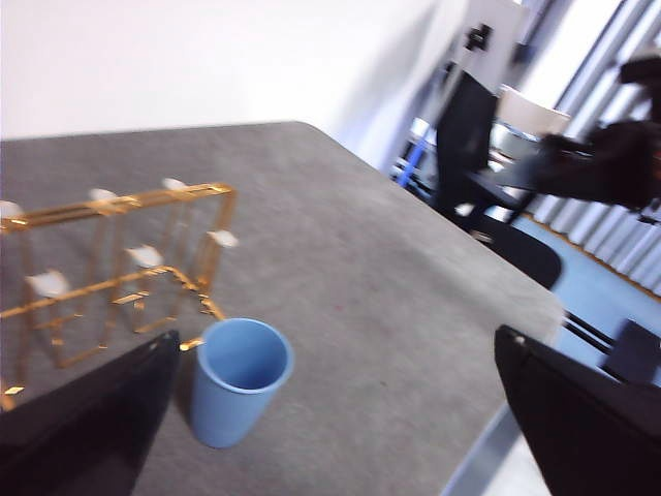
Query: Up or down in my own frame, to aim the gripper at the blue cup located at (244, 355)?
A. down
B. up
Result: A
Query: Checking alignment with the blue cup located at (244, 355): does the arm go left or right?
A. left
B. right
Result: A
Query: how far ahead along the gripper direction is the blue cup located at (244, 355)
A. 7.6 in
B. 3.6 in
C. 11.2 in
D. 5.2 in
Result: C
